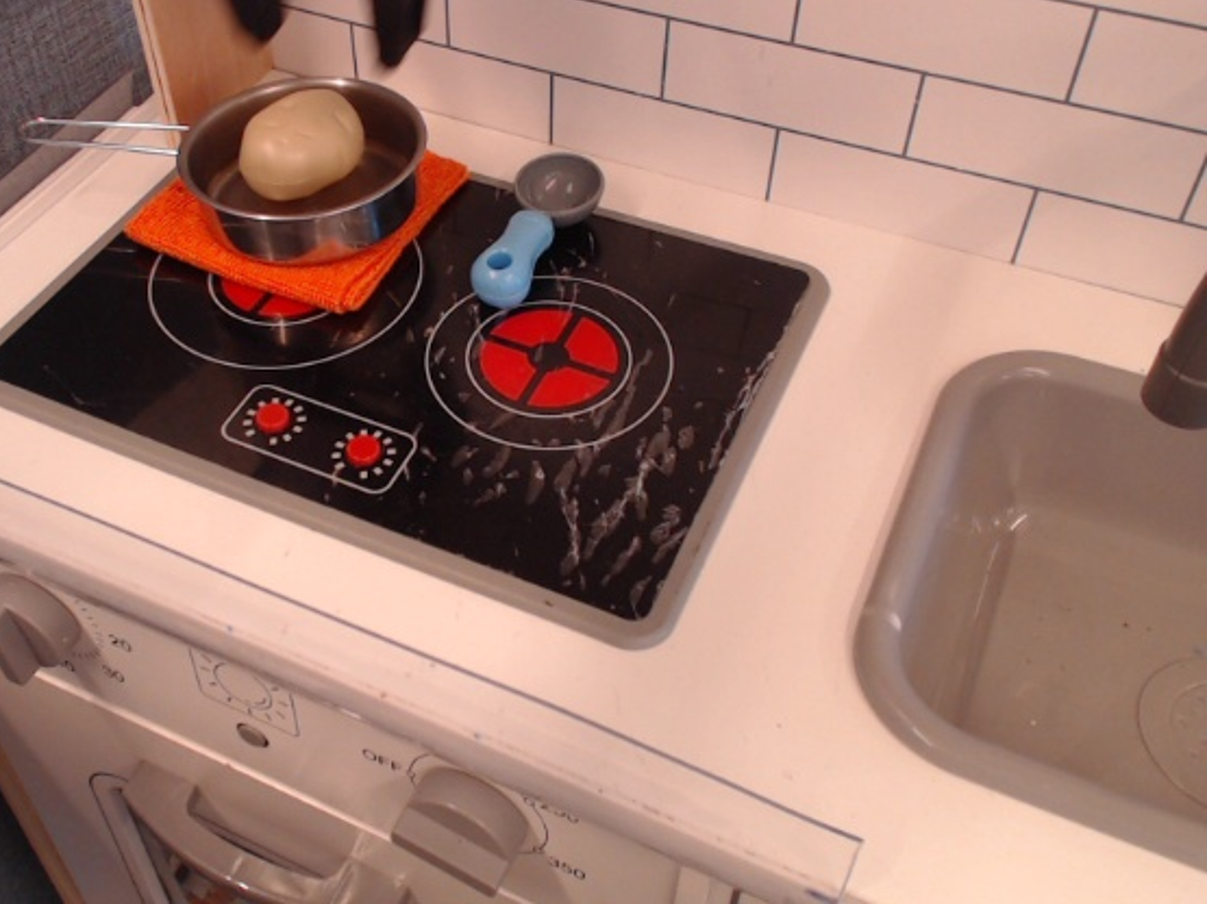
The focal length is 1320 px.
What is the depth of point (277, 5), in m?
0.522
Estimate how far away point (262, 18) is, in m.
0.513
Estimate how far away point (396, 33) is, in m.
0.482
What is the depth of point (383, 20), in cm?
47.9
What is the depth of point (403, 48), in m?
0.490
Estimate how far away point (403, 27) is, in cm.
48.1
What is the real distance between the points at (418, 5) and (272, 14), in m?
0.063
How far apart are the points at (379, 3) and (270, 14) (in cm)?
6.5
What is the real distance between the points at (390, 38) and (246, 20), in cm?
6.1
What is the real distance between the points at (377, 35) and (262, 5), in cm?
5.6
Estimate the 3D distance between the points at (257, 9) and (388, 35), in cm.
6.0
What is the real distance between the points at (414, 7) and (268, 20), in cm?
6.1
